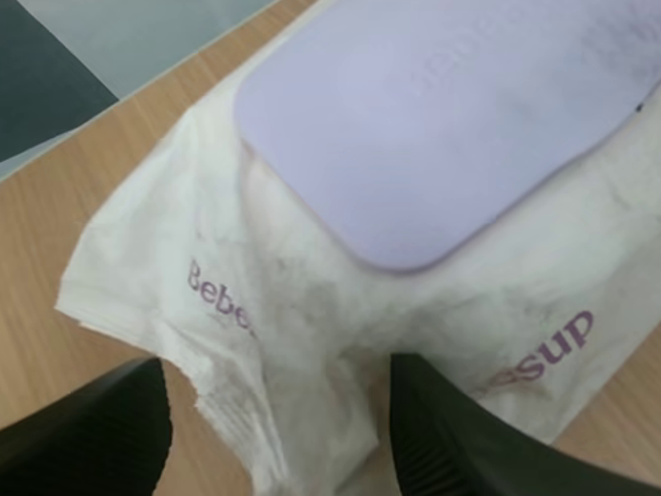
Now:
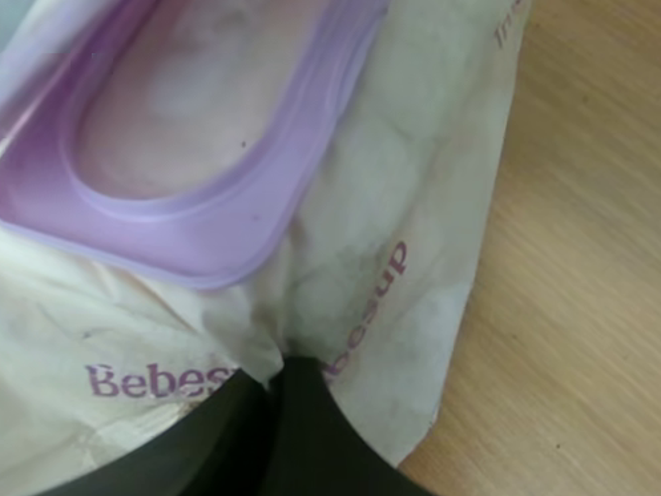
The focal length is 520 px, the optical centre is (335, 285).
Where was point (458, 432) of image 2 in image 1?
[616, 416]
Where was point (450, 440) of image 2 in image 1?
[607, 423]
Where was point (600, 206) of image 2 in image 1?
out of view
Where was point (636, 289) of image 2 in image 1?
out of view
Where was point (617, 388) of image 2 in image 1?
out of view
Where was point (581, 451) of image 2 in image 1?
out of view
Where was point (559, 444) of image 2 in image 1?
out of view
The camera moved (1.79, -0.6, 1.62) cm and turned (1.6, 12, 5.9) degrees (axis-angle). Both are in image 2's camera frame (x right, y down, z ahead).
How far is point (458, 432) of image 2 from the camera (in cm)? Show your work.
Match in image 1: (616, 416)
Lens distortion: small
Corrected for the turn = (616, 416) rotated by (-1.6, -12, -5.9) degrees = (501, 398)
Disparity in x = 501 - 458 = 43 px
Pixels from centre = 501 - 335 = 166 px
Depth = (focal length · move right - pixels from centre · move ahead) / disparity = (520 · 1.79 - 166 · 1.62) / 43 = (930.8 - 268.92) / 43 = 661.88 / 43 = 15.4 cm
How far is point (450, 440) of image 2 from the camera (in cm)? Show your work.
Match in image 1: (607, 423)
Lens distortion: small
Corrected for the turn = (607, 423) rotated by (-1.6, -12, -5.9) degrees = (494, 405)
Disparity in x = 494 - 450 = 44 px
Pixels from centre = 494 - 335 = 159 px
Depth = (focal length · move right - pixels from centre · move ahead) / disparity = (520 · 1.79 - 159 · 1.62) / 44 = (930.8 - 257.58) / 44 = 673.22 / 44 = 15.3 cm
